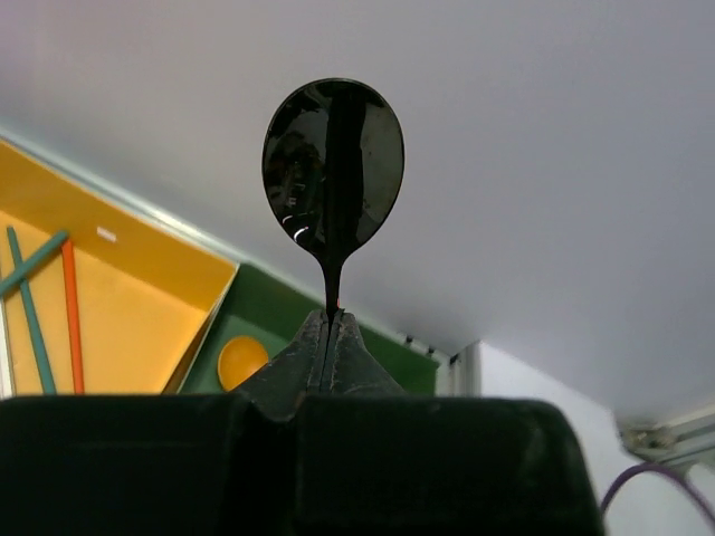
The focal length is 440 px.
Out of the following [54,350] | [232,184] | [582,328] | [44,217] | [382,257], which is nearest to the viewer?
[54,350]

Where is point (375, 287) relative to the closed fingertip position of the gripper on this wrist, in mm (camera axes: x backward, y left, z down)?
(-327, -34, 0)

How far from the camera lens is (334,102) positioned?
0.360 ft

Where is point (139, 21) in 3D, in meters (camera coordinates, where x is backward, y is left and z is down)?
(-0.329, 0.159, -0.190)

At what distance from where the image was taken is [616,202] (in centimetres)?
36.8

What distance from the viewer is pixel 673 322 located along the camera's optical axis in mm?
448

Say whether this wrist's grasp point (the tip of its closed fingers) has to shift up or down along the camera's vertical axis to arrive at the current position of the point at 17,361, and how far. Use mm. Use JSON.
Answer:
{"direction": "down", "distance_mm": 39}

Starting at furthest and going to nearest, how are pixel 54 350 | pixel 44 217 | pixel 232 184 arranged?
pixel 232 184 > pixel 44 217 > pixel 54 350

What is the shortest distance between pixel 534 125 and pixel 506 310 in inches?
8.21

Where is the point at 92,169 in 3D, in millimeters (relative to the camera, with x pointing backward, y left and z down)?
(-421, 249, -100)

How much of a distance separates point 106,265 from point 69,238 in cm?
3.2

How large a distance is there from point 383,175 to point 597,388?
0.55 m

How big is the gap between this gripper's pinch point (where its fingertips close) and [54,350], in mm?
235

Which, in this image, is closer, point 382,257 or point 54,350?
point 54,350

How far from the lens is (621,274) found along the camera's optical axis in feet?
1.37

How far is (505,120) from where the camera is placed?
13.31 inches

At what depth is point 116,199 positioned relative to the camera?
1.344ft

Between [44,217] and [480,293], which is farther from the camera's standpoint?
[480,293]

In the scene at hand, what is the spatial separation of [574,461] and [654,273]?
466 millimetres

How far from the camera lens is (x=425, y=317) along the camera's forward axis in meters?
0.50

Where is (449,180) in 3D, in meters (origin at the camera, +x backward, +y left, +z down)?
(-0.380, -0.087, -0.080)

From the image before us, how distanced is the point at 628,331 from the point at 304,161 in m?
0.48

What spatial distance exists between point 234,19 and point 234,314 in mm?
227

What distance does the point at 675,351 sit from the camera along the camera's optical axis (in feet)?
1.56

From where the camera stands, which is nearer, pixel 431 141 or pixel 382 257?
pixel 431 141

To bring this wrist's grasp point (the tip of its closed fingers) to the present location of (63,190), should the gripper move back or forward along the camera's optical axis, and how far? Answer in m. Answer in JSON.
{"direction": "forward", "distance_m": 0.144}

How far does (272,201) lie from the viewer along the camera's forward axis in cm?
12.6
